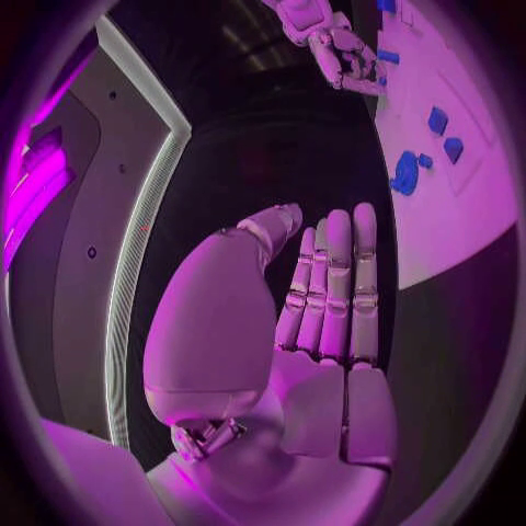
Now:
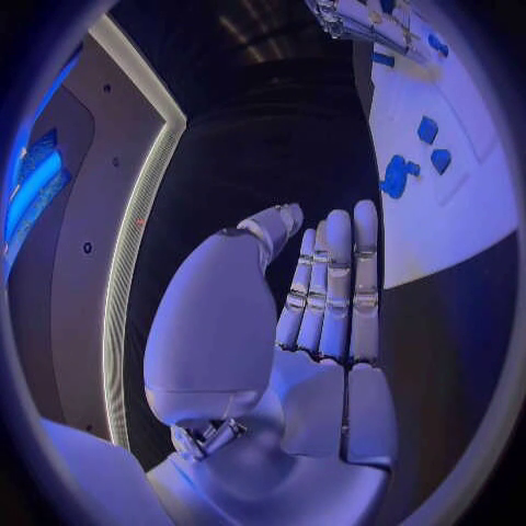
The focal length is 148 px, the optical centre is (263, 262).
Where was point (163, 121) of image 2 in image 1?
[168, 129]
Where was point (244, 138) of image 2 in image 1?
[249, 145]
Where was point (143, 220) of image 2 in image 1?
[147, 227]
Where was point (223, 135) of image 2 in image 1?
[227, 143]
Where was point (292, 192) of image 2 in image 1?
[296, 196]
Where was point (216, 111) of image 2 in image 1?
[220, 119]
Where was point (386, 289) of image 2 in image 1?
[400, 290]
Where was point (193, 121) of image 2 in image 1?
[198, 129]
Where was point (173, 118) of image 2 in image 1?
[178, 127]
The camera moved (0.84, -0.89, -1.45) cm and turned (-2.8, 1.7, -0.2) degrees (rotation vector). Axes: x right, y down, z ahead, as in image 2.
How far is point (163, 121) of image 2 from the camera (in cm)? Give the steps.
In image 1: (168, 129)
Lens distortion: too large to triangulate
Estimated depth ≈ 146.8 cm
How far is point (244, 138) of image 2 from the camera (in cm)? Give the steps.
In image 1: (249, 145)
Lens distortion: too large to triangulate
Estimated depth ≈ 99.5 cm
